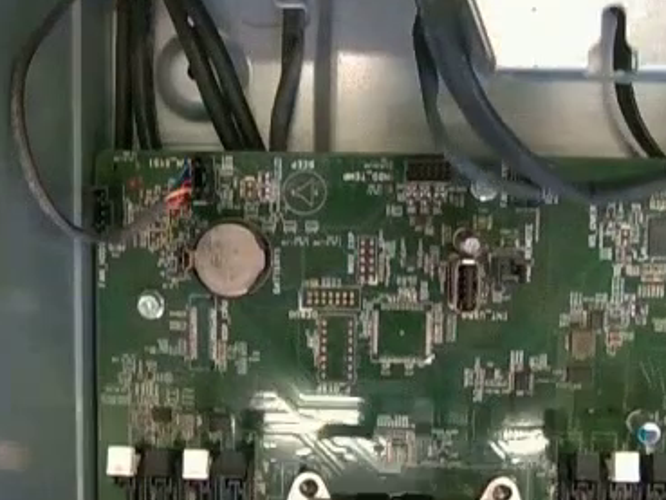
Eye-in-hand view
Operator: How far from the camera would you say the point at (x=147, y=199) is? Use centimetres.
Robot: 20.6 centimetres
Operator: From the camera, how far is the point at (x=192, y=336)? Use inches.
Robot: 8.2 inches
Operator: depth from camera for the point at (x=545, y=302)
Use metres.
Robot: 0.201 metres
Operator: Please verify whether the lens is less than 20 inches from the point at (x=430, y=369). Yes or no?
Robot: Yes
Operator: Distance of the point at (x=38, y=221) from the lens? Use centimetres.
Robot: 17.8 centimetres
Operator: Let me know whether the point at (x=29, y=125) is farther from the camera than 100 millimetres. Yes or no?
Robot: Yes
